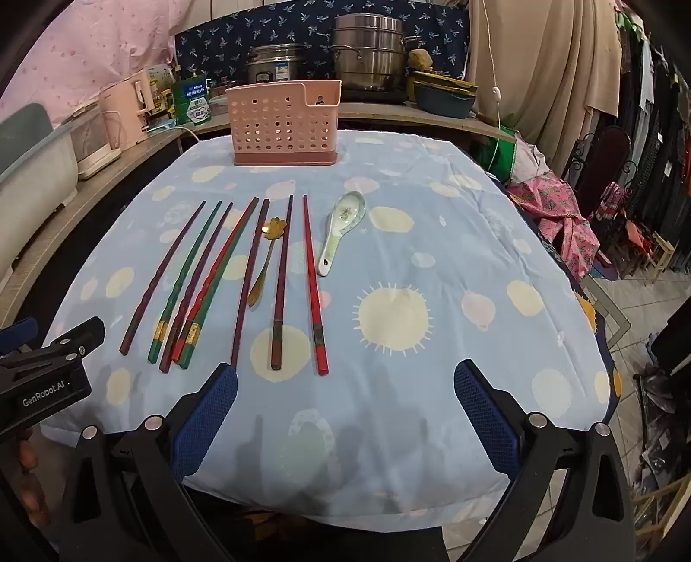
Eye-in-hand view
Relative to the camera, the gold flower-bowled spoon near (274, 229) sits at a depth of 281 mm.
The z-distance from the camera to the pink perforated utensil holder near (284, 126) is 361 mm.
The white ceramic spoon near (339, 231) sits 285 mm from the camera.
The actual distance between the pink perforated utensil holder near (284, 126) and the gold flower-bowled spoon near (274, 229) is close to 211 mm.
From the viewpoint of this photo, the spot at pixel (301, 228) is 288 mm away.
